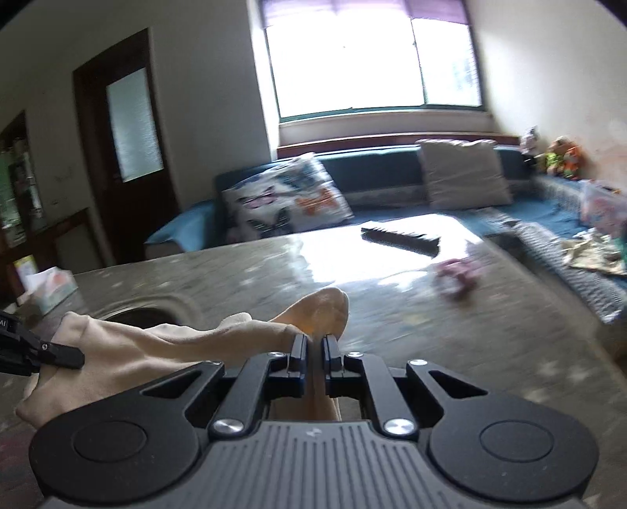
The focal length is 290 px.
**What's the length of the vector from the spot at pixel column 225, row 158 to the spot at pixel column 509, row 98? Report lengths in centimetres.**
Approx. 244.5 centimetres.

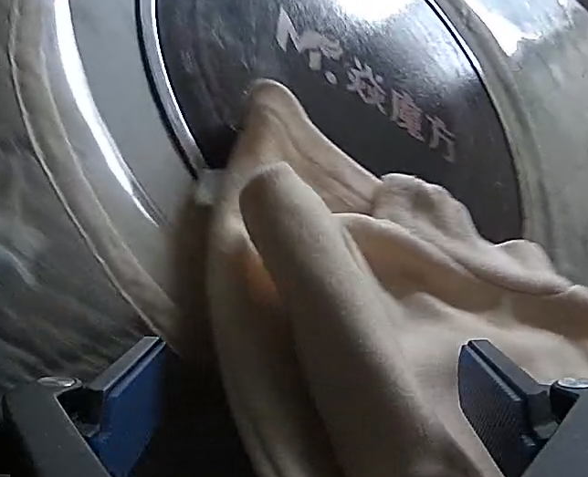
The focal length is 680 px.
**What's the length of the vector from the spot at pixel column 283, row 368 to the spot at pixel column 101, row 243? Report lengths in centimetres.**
Approx. 5.8 centimetres.

